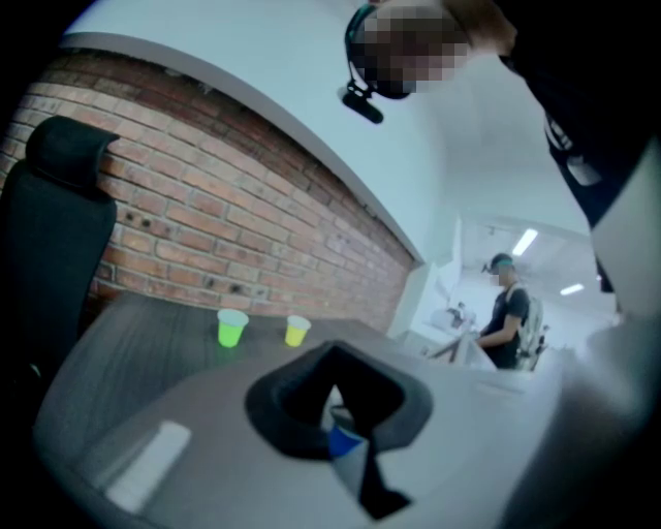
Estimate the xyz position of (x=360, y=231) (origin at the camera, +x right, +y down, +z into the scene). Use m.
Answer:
(0.168, -0.178, 0.836)

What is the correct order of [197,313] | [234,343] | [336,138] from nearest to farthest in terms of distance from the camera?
1. [234,343]
2. [197,313]
3. [336,138]

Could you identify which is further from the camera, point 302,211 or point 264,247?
point 302,211

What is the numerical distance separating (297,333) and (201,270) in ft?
1.16

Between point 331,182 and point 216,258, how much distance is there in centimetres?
53.8

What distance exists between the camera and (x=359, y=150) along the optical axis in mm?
529

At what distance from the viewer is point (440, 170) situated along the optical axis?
128.4 cm

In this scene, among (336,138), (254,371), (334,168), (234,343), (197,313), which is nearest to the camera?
(254,371)

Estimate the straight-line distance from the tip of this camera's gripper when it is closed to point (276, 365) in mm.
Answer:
327

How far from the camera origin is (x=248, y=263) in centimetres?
49.3

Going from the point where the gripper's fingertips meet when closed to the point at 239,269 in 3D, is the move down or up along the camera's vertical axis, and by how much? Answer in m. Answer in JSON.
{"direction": "up", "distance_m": 0.037}

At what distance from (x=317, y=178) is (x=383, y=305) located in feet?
3.52

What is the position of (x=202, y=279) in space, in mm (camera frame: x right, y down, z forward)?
(-396, 47, 405)

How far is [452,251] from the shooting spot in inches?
51.90

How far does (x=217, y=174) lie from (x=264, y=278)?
379mm

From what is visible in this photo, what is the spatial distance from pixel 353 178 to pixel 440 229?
132.1cm

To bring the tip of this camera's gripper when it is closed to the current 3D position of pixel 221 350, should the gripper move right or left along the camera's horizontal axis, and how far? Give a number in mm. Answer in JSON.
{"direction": "left", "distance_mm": 260}

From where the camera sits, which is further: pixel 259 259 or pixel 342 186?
pixel 342 186

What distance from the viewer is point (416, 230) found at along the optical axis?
105.8 centimetres

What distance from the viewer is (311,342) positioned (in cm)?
50.8

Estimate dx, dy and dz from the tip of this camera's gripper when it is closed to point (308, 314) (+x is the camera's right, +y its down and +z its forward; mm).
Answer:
(-112, 185, 604)

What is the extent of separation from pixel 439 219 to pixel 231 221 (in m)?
1.80

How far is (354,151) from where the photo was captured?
1.689 feet

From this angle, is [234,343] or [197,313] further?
[197,313]

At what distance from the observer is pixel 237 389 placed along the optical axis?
217 mm

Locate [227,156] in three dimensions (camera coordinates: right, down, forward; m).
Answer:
(-0.312, -0.329, 0.368)

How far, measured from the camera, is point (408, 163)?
0.80 metres
